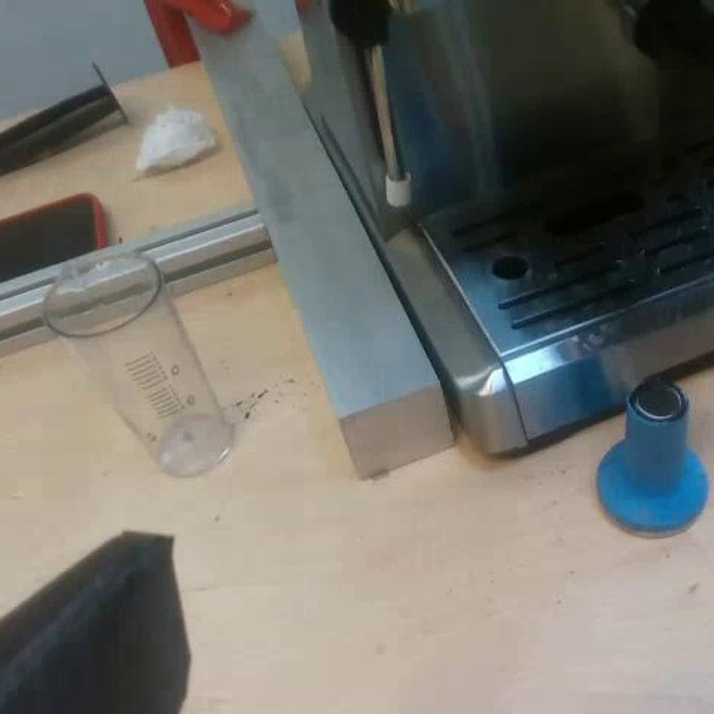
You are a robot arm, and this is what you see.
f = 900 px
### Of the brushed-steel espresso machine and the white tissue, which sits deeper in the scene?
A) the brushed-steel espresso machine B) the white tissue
B)

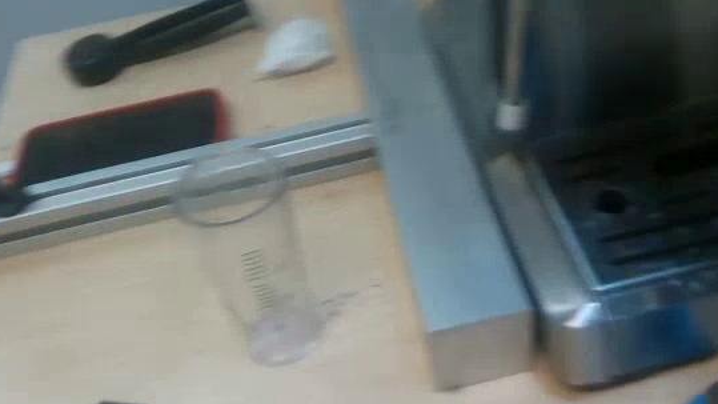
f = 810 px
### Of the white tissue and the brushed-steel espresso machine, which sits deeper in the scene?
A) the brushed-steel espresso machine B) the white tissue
B)

